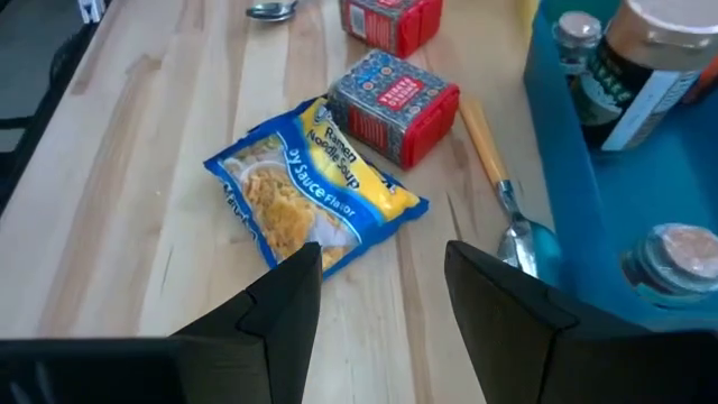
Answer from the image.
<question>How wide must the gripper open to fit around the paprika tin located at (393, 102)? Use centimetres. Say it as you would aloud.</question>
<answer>nine centimetres</answer>
